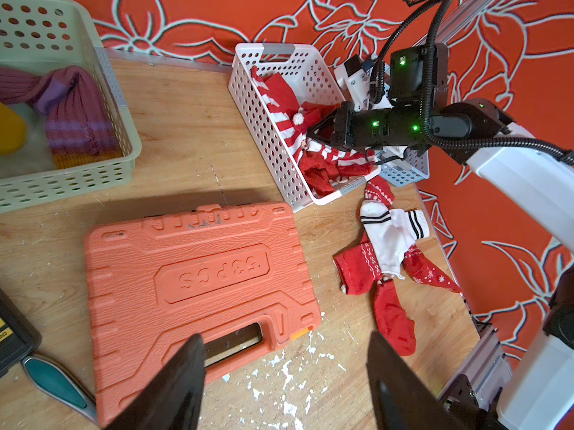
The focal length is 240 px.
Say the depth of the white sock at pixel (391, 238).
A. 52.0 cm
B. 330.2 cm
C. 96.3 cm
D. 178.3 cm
A. 52.0 cm

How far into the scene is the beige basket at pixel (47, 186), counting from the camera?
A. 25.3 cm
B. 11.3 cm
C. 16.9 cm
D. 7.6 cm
A. 25.3 cm

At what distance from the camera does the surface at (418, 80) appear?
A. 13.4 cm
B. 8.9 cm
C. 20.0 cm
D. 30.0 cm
D. 30.0 cm

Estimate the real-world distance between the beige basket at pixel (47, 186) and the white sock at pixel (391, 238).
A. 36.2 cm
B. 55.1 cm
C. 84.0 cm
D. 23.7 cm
B. 55.1 cm

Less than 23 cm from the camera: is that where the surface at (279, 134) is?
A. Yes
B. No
B. No

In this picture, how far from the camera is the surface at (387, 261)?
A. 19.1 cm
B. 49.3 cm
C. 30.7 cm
B. 49.3 cm

